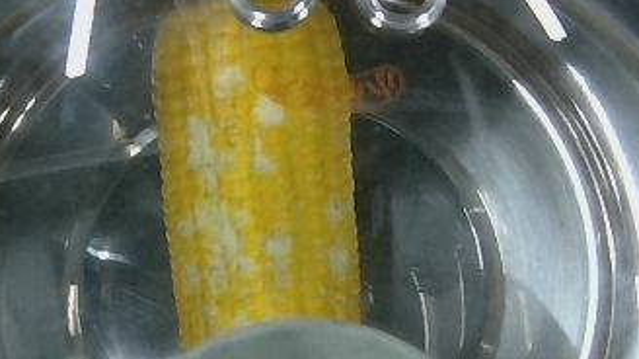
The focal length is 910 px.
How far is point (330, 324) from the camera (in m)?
0.152
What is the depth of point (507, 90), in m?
0.244
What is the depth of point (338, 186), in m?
0.225
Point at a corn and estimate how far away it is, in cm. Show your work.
Location: (254, 104)
Edges: (162, 173), (349, 156)
Apparent size = sqrt((349 - 162)^2 + (173 - 156)^2) = 188 px
True size: about 4.7 cm
Distance = focal length * true size / apparent size = 910 * 4.7 / 188 = 22.8 cm
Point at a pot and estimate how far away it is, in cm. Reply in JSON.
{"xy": [604, 164], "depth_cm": 23.7}
